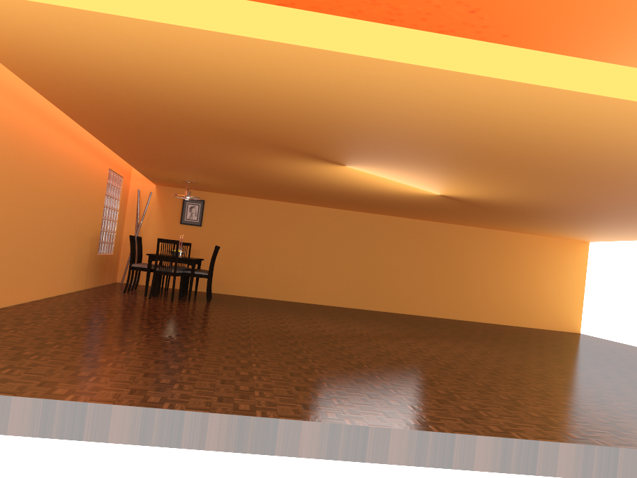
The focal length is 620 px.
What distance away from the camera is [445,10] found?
8.04 metres

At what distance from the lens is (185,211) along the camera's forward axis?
10631 mm

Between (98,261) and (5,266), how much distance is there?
138 inches

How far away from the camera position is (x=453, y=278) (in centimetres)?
1119

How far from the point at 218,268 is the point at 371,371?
6.63 m

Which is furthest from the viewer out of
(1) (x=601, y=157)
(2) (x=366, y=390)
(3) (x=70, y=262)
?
(3) (x=70, y=262)

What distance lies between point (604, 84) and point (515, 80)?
46 centimetres

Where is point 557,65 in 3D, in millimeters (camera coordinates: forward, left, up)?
(3023, -1178, 851)

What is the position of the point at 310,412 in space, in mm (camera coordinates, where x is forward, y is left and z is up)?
(3011, 37, -841)

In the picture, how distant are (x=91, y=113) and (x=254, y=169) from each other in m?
2.44

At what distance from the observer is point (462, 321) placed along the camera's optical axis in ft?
35.9

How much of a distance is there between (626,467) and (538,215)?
5.66 m

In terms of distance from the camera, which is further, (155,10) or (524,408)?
(524,408)

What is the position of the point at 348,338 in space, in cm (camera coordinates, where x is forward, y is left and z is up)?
(625, -30, -101)

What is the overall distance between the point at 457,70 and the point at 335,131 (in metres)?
1.74

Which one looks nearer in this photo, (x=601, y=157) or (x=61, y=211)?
(x=601, y=157)

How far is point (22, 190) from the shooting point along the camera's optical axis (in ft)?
18.6

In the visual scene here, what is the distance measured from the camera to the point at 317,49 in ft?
9.51

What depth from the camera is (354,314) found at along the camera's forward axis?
378 inches

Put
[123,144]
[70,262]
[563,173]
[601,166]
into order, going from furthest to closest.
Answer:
[70,262]
[123,144]
[563,173]
[601,166]

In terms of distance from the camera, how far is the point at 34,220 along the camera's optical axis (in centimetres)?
606

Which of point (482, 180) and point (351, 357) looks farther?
point (482, 180)

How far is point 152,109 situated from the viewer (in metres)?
4.63
